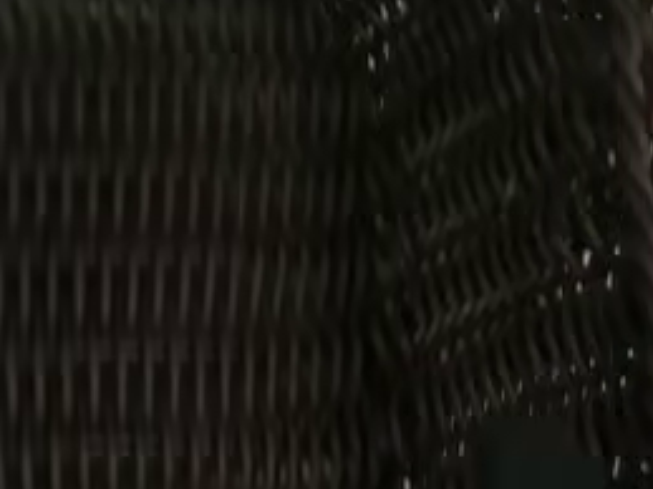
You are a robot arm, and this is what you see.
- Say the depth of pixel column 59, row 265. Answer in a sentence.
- Looking through the camera, pixel column 59, row 265 is about 14 inches away.
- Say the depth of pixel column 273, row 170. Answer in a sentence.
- Looking through the camera, pixel column 273, row 170 is about 15 inches away.
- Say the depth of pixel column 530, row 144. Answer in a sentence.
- Looking through the camera, pixel column 530, row 144 is about 13 inches away.
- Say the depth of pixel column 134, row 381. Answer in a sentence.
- Looking through the camera, pixel column 134, row 381 is about 14 inches away.
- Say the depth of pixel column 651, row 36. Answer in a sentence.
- Looking through the camera, pixel column 651, row 36 is about 12 inches away.
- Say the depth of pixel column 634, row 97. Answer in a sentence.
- Looking through the camera, pixel column 634, row 97 is about 12 inches away.
